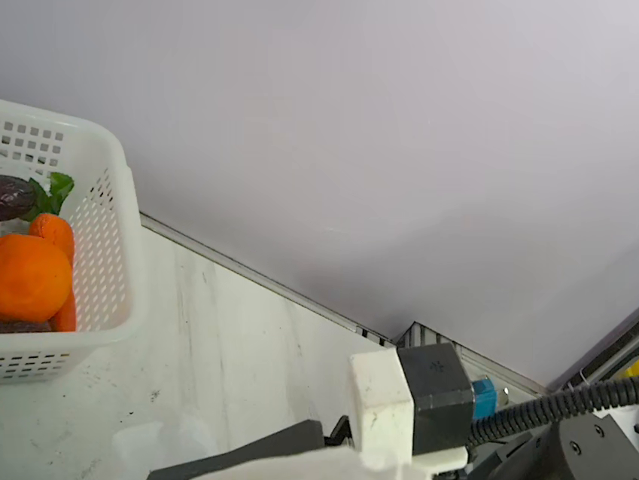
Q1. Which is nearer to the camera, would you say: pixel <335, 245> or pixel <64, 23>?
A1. Pixel <64, 23>

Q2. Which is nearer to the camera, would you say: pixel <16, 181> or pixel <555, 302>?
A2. Pixel <16, 181>

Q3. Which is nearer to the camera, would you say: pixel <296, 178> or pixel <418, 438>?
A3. Pixel <418, 438>

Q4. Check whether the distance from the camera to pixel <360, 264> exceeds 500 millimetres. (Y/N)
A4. Y

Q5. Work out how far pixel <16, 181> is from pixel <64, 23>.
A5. 179 millimetres

